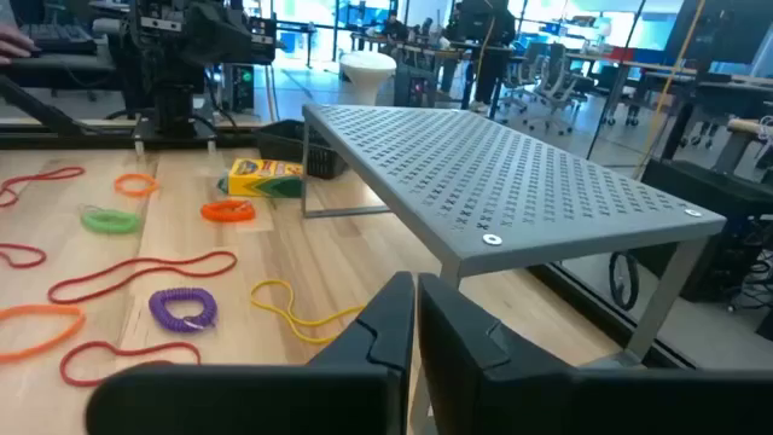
By how much, and which way, is the yellow Crayola box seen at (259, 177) off to the side of the gripper, in meters? Use a full sentence. Answer: The lateral move that lines the hand up with the yellow Crayola box is 0.176 m left.
Along the gripper's pointing direction, would the yellow Crayola box lie beyond a 0.9 m advance? Yes or no? Answer: no
